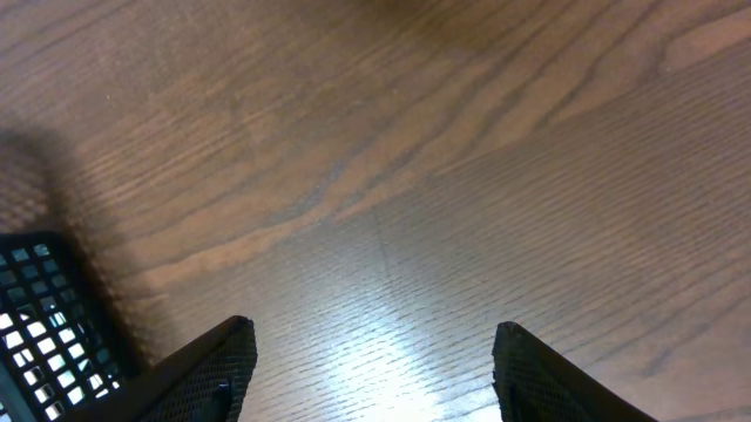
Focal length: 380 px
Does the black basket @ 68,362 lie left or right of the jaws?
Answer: left
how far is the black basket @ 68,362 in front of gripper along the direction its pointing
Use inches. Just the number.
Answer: 4.2
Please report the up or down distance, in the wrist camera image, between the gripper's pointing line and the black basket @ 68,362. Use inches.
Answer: down by 4.7
